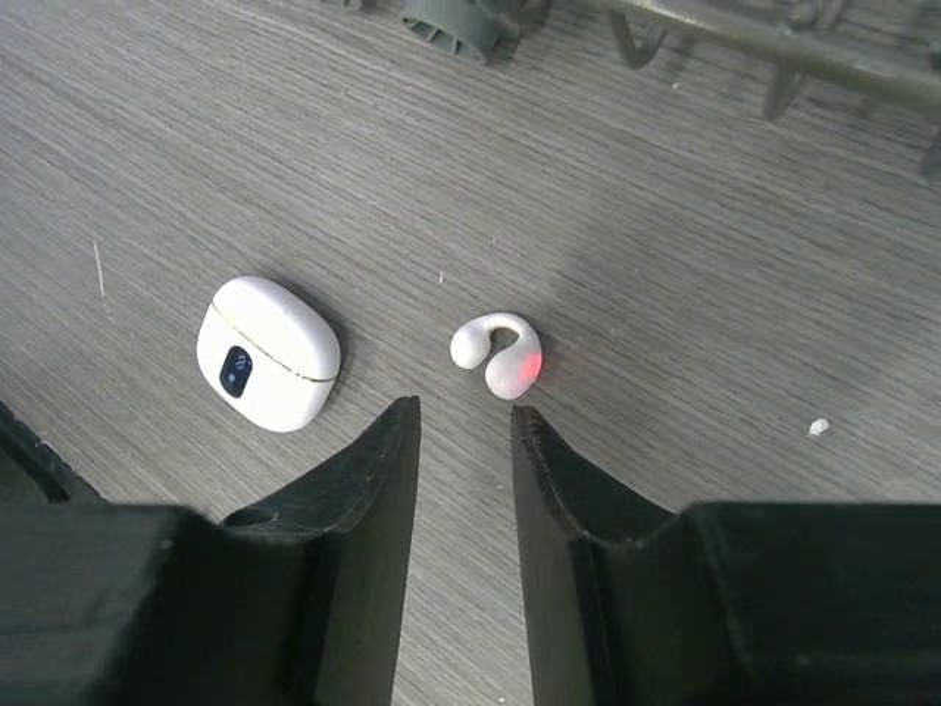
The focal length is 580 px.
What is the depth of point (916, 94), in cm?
6.9
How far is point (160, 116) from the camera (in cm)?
22.5
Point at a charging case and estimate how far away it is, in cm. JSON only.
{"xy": [266, 349], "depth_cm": 18.8}
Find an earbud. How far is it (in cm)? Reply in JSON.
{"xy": [515, 368], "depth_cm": 16.4}
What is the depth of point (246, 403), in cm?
19.4
